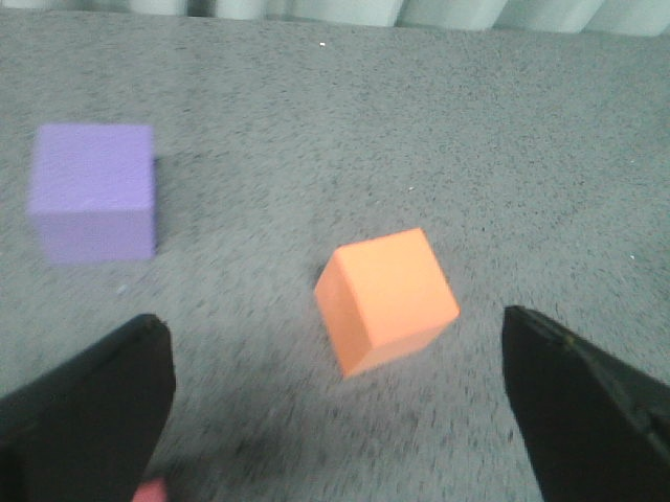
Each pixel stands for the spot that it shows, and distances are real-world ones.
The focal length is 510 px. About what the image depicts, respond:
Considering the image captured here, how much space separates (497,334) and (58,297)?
28.8 cm

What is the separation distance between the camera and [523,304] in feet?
1.265

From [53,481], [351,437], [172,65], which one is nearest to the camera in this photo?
[53,481]

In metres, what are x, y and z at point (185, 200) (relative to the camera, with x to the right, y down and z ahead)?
(-0.105, -0.019, 0.360)

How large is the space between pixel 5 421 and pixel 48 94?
376 mm

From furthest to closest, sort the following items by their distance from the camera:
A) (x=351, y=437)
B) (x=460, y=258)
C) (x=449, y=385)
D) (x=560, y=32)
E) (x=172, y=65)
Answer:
(x=560, y=32) > (x=172, y=65) > (x=460, y=258) > (x=449, y=385) > (x=351, y=437)

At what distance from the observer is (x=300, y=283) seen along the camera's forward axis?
0.349 m

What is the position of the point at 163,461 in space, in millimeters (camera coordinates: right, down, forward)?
(-91, 124, 274)

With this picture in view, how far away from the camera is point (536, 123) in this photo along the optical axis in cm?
50.0

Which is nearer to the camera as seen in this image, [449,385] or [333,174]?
[449,385]

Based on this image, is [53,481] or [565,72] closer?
[53,481]

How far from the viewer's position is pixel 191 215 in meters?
0.355

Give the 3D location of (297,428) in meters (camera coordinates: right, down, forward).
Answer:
(-0.022, 0.117, 0.300)

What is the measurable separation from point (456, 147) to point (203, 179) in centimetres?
22.3

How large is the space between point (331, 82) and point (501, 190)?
178 millimetres

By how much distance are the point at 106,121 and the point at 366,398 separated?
10.57 inches

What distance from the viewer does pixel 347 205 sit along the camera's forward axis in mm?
393

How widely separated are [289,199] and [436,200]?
0.122 meters

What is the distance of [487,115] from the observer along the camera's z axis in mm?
490

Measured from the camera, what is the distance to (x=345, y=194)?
1.309 ft

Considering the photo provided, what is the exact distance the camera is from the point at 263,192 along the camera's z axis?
38.0 cm

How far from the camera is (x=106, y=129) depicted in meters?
0.304

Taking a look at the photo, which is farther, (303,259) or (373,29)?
(373,29)
